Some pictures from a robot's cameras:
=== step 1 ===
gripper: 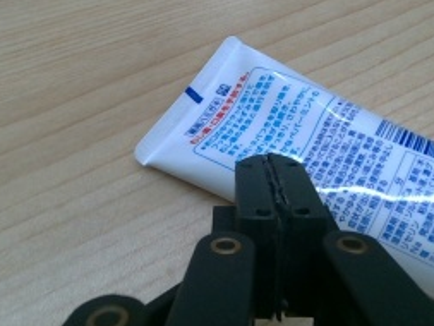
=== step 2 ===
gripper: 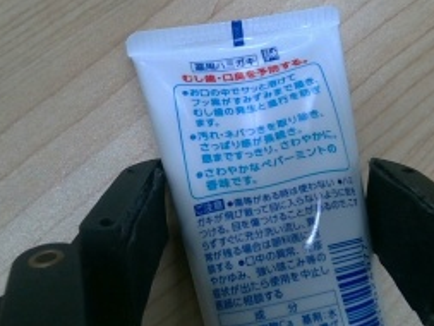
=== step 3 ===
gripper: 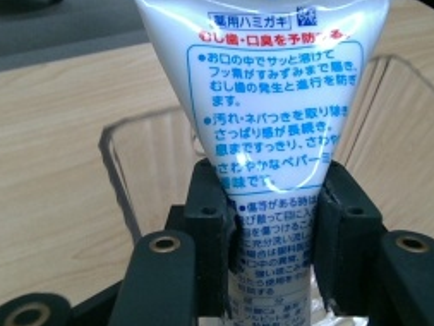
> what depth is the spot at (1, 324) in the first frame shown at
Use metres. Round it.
0.11 metres, roughly.
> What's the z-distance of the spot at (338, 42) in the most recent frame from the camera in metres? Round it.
Depth: 0.08 metres.
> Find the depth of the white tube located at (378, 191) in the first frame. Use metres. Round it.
Looks like 0.11 metres.
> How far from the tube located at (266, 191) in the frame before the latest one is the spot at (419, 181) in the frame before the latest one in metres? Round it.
It's about 0.03 metres.
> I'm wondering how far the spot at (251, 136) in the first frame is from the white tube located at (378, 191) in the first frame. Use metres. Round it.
Roughly 0.04 metres.
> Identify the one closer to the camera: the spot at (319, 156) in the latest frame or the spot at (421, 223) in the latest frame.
the spot at (319, 156) in the latest frame
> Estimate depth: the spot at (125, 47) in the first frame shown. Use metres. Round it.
Maybe 0.15 metres.
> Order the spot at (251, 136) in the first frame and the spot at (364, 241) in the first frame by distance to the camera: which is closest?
The spot at (364, 241) in the first frame is nearer the lens.
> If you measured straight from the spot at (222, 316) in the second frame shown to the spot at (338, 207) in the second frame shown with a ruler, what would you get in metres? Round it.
Straight line: 0.04 metres.
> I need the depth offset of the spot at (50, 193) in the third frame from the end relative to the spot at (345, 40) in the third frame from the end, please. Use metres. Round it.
Looks like -0.03 metres.
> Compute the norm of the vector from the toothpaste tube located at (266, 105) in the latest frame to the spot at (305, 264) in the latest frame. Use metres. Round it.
Just about 0.04 metres.
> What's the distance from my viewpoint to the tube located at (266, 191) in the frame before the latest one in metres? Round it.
I'd say 0.09 metres.
